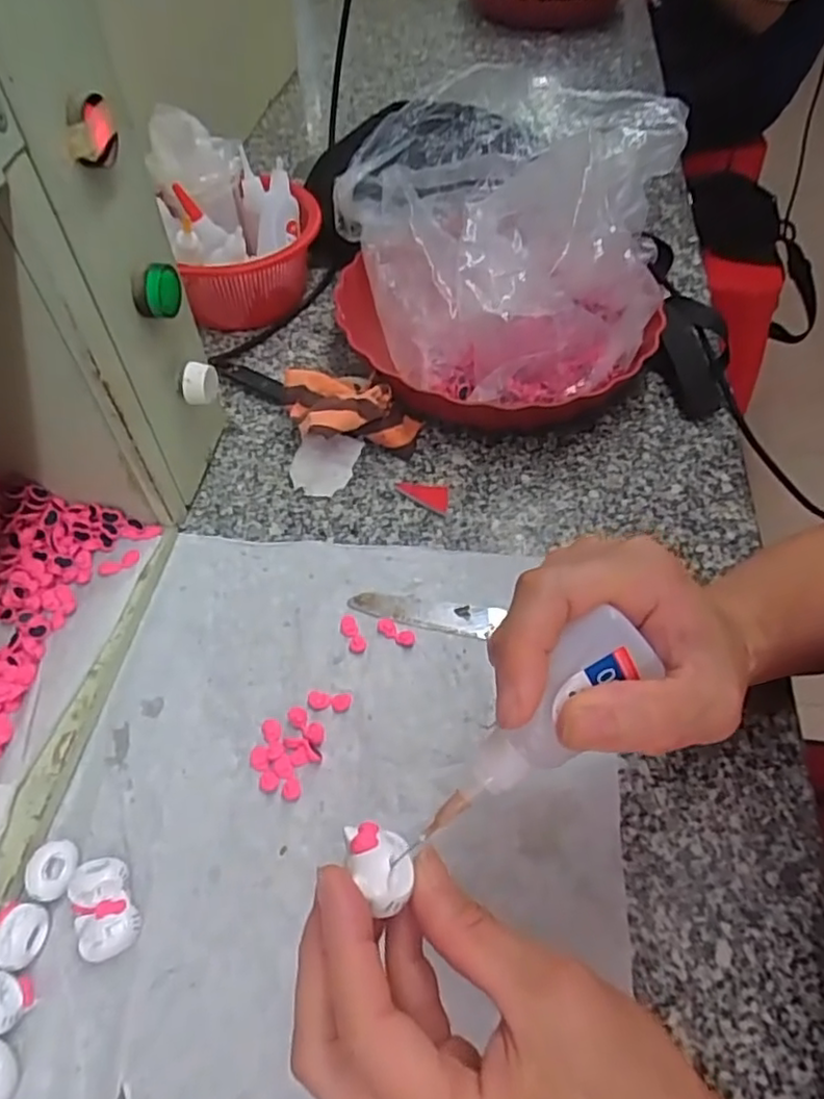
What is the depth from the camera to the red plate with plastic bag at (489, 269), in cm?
54.5
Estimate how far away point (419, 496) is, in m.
0.458
